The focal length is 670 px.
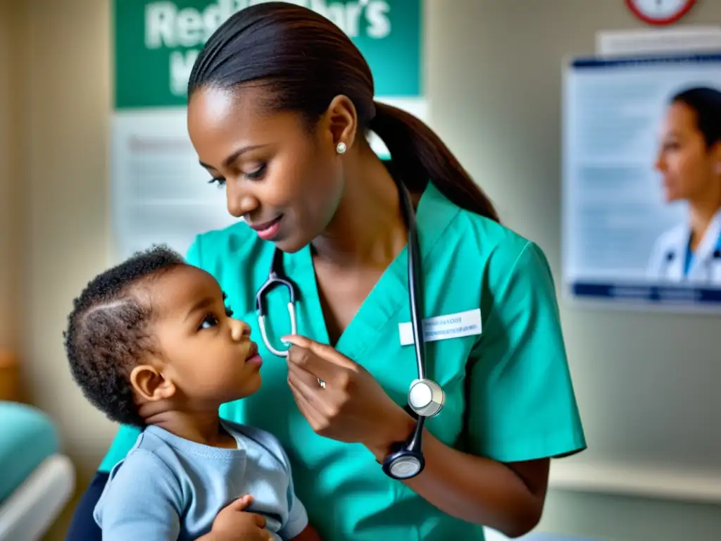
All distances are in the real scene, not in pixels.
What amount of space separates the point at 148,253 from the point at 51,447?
30.5 inches

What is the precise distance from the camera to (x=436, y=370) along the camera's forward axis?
3.34ft

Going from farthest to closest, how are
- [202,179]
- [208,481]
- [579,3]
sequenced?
1. [202,179]
2. [579,3]
3. [208,481]

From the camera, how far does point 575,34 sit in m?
1.59

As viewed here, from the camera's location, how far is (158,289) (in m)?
0.94

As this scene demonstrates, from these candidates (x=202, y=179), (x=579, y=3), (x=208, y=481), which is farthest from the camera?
(x=202, y=179)

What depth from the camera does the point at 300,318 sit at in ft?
3.53

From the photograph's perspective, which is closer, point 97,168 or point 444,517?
point 444,517

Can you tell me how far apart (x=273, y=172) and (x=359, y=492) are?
521 mm

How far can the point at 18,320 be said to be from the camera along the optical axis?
2.02 meters

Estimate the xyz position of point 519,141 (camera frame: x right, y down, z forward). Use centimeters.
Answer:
(39, -32, 164)

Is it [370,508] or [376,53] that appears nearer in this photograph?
[370,508]

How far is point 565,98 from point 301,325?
3.07ft

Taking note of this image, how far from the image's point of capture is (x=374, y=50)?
68.1 inches

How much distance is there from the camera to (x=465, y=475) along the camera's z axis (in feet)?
3.26

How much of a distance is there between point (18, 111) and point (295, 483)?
4.97 feet

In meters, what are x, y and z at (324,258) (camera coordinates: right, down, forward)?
(-0.06, -0.02, 1.12)

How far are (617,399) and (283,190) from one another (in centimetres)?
114

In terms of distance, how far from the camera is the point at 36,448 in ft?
4.81

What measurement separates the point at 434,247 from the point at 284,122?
0.36 meters

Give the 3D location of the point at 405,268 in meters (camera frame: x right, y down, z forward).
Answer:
(0.07, 0.00, 1.08)

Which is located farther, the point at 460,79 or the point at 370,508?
the point at 460,79

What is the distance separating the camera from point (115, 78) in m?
1.90
